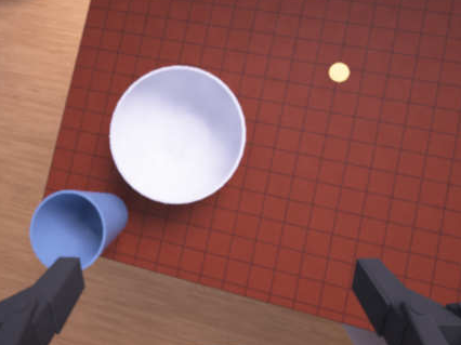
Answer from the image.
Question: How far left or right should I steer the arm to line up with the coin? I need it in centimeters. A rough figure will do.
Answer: 16 cm to the right, more or less.

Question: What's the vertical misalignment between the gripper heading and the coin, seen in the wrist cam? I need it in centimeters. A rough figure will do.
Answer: Estimate: 5 cm up.

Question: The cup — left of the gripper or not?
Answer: Yes.

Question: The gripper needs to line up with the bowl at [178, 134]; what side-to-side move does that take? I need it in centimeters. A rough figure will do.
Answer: About 5 cm to the left, I think.

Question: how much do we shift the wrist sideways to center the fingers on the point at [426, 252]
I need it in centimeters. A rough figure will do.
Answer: About 26 cm to the right.

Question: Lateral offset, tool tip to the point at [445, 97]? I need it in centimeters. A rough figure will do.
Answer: I'd say 29 cm to the right.

